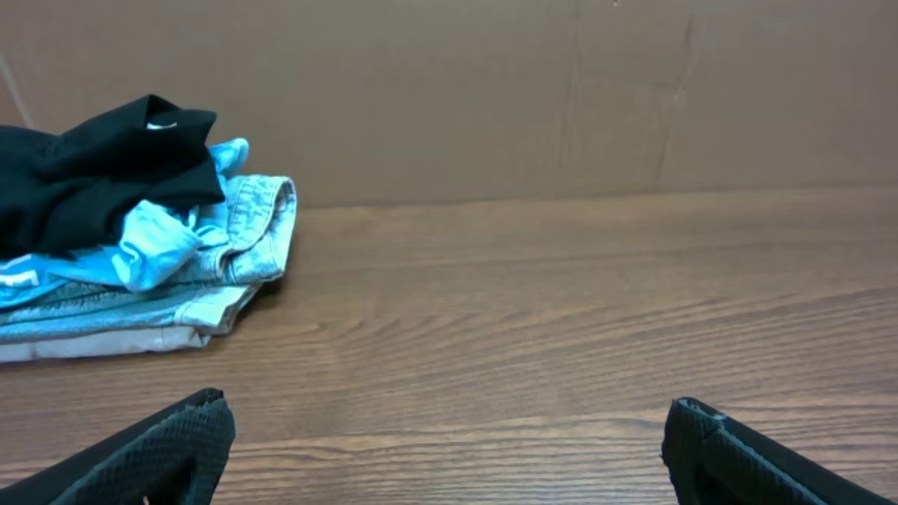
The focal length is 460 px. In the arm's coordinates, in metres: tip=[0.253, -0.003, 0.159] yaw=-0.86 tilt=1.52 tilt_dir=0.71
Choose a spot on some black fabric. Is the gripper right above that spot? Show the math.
Black fabric: pixel (79, 174)
Where the gripper would land: below the picture
Gap right in the picture ≈ -0.292 m
Gap up in the picture ≈ 0.270 m
Picture right, in the arm's axes = (cos(yaw), sin(yaw)) = (cos(-0.86), sin(-0.86)) = (0.652, -0.758)
Picture up, in the arm's axes = (-sin(yaw), cos(yaw)) = (0.758, 0.652)
Move = gap right × picture right + gap up × picture up = -0.292 × (0.652, -0.758) + 0.270 × (0.758, 0.652) = (0.014, 0.397) m
Target = tip + move = (0.253, -0.003) + (0.014, 0.397) = (0.267, 0.394) m
Length of the move = √(0.014² + 0.397²) = 0.397 m
Lined up (within 0.02 m)? 0.397 ≥ 0.02, so no
